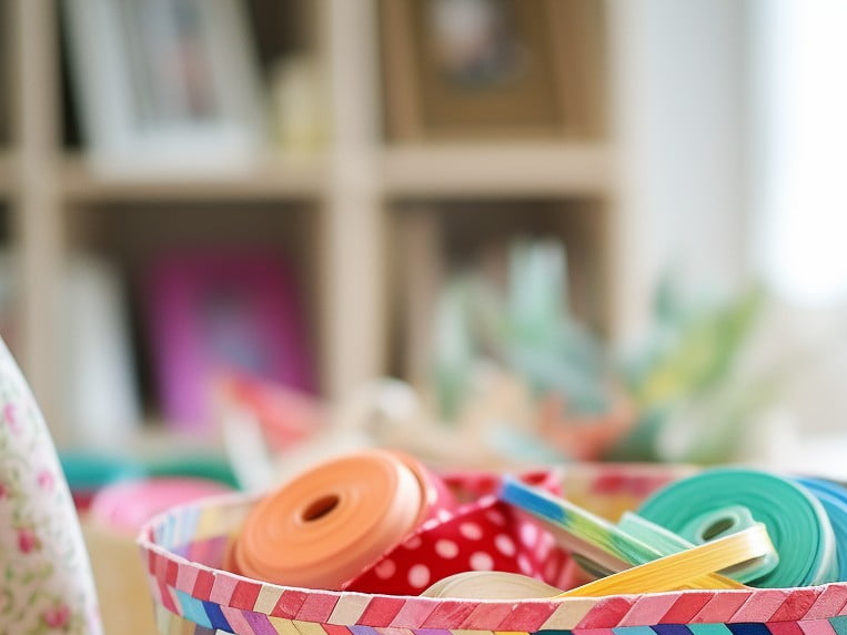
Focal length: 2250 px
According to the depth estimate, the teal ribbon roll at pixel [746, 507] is 0.667 m from the camera.
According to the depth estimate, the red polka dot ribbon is 0.650 m from the camera.
